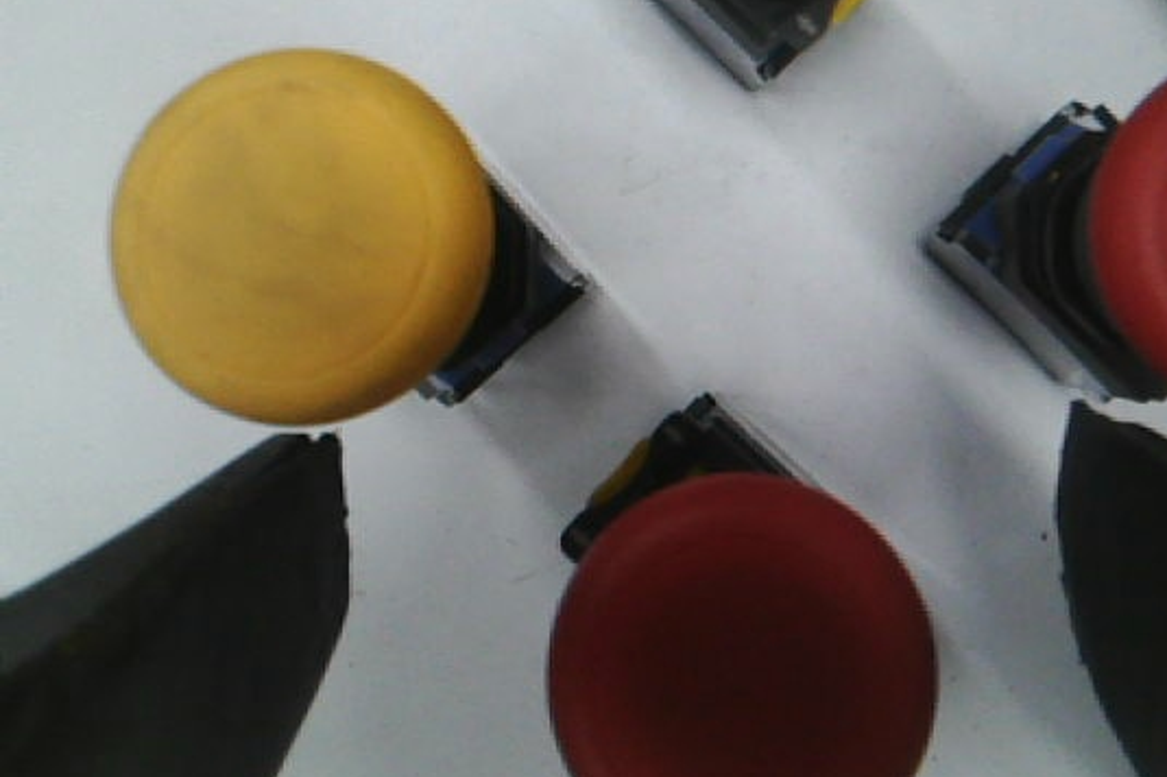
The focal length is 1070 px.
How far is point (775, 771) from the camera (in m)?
0.10
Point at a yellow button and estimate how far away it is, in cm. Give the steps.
Pixel: (302, 214)
Opposite edges: (131, 320), (471, 151)
Apparent span = sqrt((471 - 131)^2 + (320 - 151)^2) = 380 px
True span: about 3.7 cm
Distance from the camera = focal length * true span / apparent span = 1070 * 3.7 / 380 = 10.4 cm
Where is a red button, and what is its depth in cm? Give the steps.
Pixel: (744, 662)
Opposite edges: (552, 649), (932, 649)
Apparent span = 932 - 552 = 380 px
True span: about 3.7 cm
Distance from the camera = focal length * true span / apparent span = 1070 * 3.7 / 380 = 10.4 cm
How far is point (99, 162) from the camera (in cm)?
18.0
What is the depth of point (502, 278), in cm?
13.9
